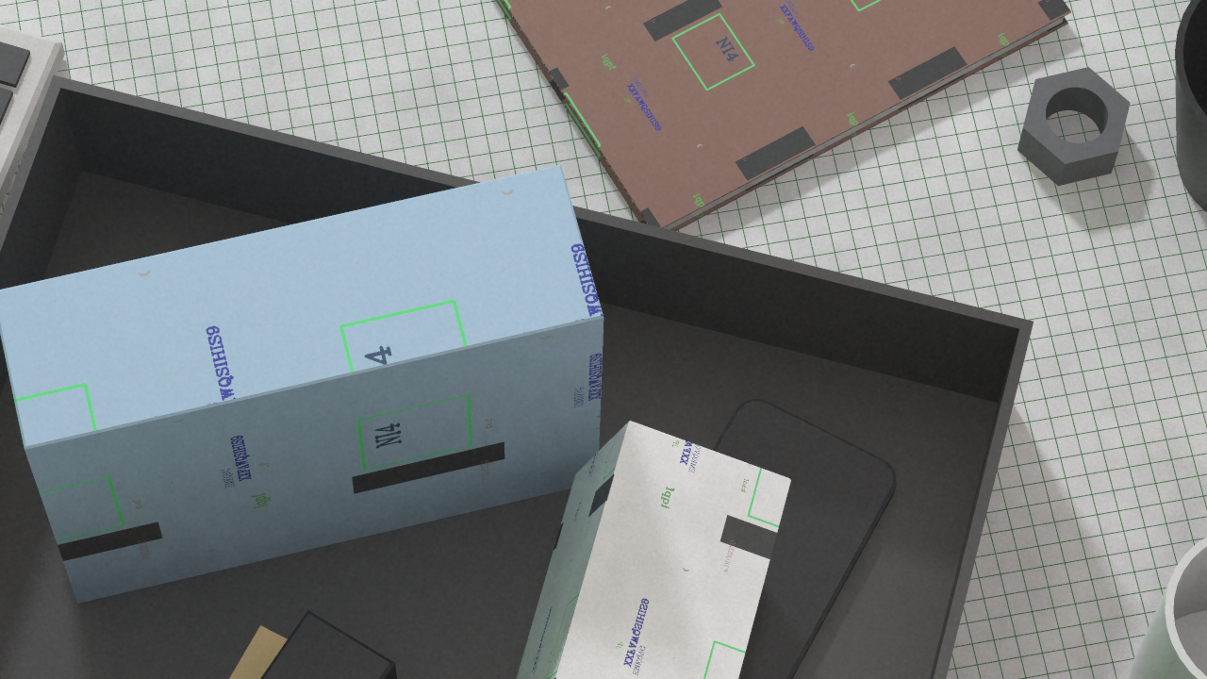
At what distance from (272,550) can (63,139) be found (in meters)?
0.179

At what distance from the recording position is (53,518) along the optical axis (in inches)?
52.21

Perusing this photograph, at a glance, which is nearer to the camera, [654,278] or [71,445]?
[71,445]

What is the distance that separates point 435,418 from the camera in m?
1.331

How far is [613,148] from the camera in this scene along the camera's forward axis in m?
1.480

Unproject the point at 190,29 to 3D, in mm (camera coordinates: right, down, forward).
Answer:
(-166, -125, 1510)

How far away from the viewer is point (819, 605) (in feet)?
4.609

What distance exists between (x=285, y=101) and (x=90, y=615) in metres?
0.228

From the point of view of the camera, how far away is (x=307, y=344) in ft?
4.201

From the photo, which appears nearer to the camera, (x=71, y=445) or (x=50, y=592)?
(x=71, y=445)

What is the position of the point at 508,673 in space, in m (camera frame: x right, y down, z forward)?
(-0.035, 0.125, 1.401)

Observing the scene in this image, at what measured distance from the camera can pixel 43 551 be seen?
1418mm

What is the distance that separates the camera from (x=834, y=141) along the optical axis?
149.2cm

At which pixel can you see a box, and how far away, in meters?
[308,382], 1.275 meters

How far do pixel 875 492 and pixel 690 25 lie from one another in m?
0.211

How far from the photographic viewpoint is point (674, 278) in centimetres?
142.3

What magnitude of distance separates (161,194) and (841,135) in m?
0.270
